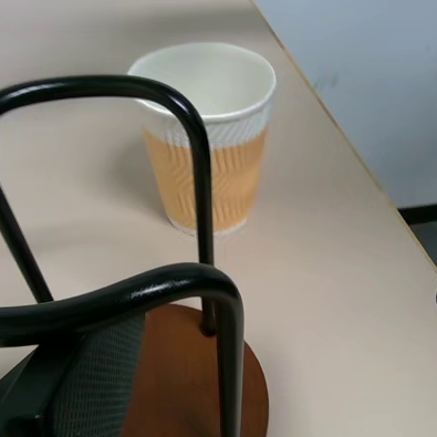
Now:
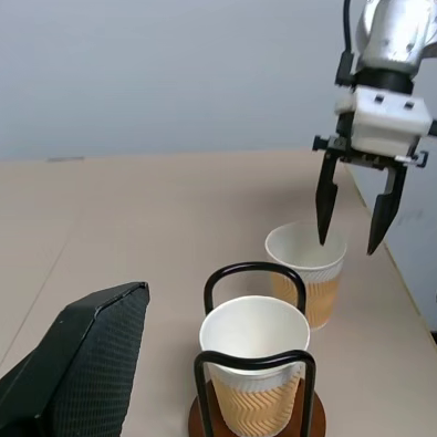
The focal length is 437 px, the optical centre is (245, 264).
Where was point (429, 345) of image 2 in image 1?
[405, 235]
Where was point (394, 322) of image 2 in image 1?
[348, 205]
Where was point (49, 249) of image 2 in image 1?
out of view
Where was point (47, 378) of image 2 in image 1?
on the gripper
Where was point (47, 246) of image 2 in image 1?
out of view
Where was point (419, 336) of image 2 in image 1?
[388, 223]
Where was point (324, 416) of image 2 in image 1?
[265, 383]
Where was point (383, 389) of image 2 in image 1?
[350, 315]
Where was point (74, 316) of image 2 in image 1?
on the gripper
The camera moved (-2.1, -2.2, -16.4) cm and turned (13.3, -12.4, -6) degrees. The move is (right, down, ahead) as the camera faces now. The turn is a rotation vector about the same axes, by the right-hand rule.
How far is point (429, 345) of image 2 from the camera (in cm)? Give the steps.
Match in image 1: (405, 235)
Lens distortion: small
Without the rotation = (405, 235) rotated by (-13.3, 12.4, 6) degrees = (525, 365)
Shift in x = 525 - 429 = 96 px
Pixels from centre = 525 - 245 = 280 px
Depth = (focal length * move right - pixels from centre * move ahead) / shift = (437 * (-2.1) - 280 * (-16.4)) / 96 = (-917.7 - (-4592)) / 96 = 3674.3 / 96 = 38.3 cm
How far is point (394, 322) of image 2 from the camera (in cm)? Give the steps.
Match in image 1: (348, 205)
Lens distortion: small
Without the rotation = (348, 205) rotated by (-13.3, 12.4, 6) degrees = (456, 324)
Shift in x = 456 - 394 = 62 px
Pixels from centre = 456 - 245 = 211 px
Depth = (focal length * move right - pixels from centre * move ahead) / shift = (437 * (-2.1) - 211 * (-16.4)) / 62 = (-917.7 - (-3460.4)) / 62 = 2542.7 / 62 = 41.0 cm
